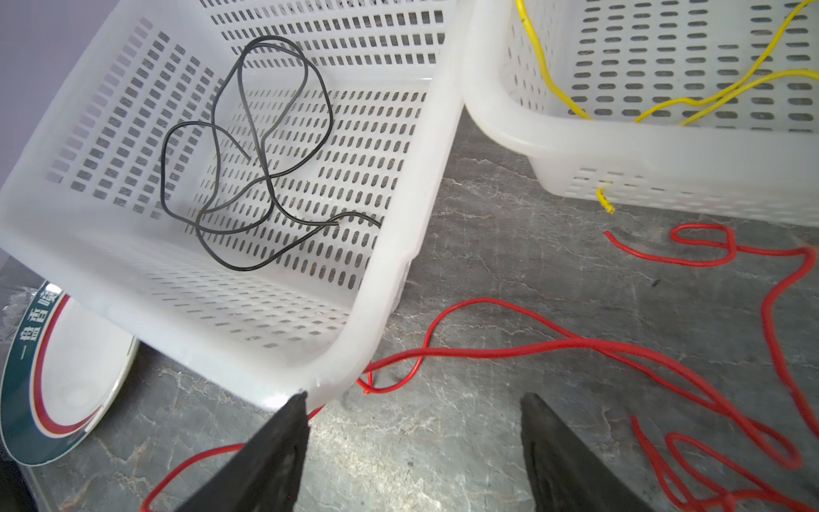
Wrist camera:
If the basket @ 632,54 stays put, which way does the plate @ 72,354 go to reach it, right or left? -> right
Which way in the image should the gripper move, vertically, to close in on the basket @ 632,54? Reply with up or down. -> up
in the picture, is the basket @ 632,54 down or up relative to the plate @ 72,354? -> up
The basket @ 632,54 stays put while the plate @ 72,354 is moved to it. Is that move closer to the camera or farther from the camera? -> closer
